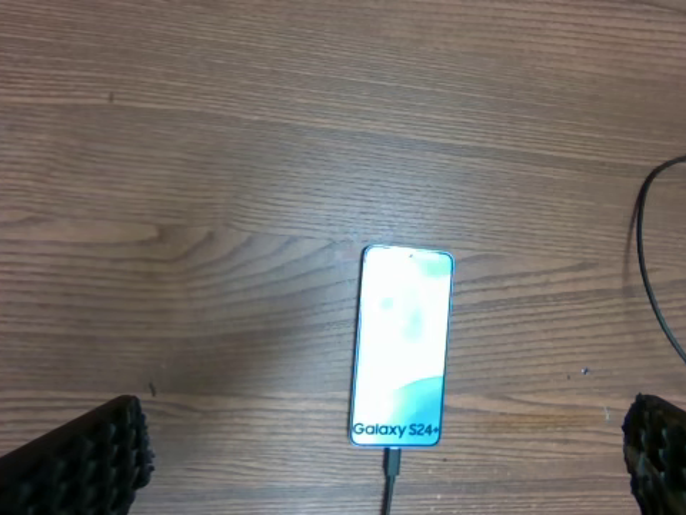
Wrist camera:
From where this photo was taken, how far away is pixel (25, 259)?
34.0 centimeters
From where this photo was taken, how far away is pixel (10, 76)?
34.4 centimeters
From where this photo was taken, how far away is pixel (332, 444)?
36.6 centimeters
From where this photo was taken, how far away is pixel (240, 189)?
36.5 centimeters
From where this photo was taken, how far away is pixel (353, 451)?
36.9 centimeters
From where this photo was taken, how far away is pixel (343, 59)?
38.2 centimeters
